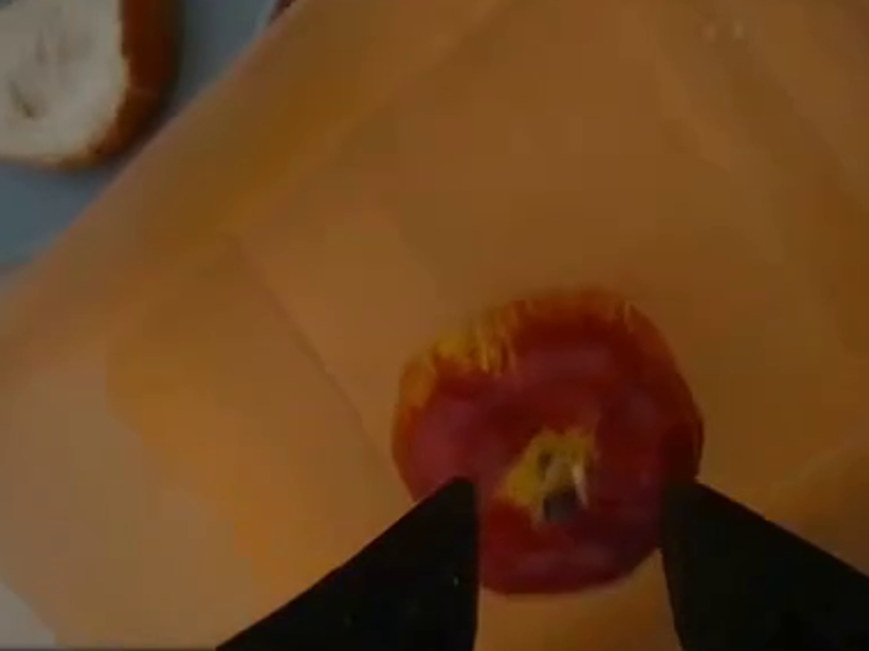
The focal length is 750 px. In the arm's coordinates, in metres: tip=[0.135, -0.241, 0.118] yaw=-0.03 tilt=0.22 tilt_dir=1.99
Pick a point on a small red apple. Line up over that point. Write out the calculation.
Small red apple: pixel (551, 429)
Where the gripper would land: (585, 437)
Gap right in the picture ≈ -0.008 m
Gap up in the picture ≈ 0.002 m
Picture right, in the arm's axes = (cos(yaw), sin(yaw)) = (cos(-0.03), sin(-0.03)) = (1.000, -0.030)
Picture up, in the arm's axes = (-sin(yaw), cos(yaw)) = (0.030, 1.000)
Move = gap right × picture right + gap up × picture up = -0.008 × (1.000, -0.030) + 0.002 × (0.030, 1.000) = (-0.008, 0.002) m
Goal = tip + move = (0.135, -0.241) + (-0.008, 0.002) = (0.127, -0.239) m
Length of the move = √((-0.008)² + 0.002²) = 0.008 m
Lined up to begin with (within 0.02 m)? 0.008 < 0.02, so yes
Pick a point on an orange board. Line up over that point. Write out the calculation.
Orange board: pixel (810, 269)
Where the gripper would land: (585, 437)
Gap right in the picture ≈ 0.067 m
Gap up in the picture ≈ 0.038 m
Picture right, in the arm's axes = (cos(yaw), sin(yaw)) = (cos(-0.03), sin(-0.03)) = (1.000, -0.030)
Picture up, in the arm's axes = (-sin(yaw), cos(yaw)) = (0.030, 1.000)
Move = gap right × picture right + gap up × picture up = 0.067 × (1.000, -0.030) + 0.038 × (0.030, 1.000) = (0.068, 0.036) m
Goal = tip + move = (0.135, -0.241) + (0.068, 0.036) = (0.203, -0.205) m
Length of the move = √(0.068² + 0.036²) = 0.077 m
Lined up to begin with (within 0.02 m)? 0.077 ≥ 0.02, so no
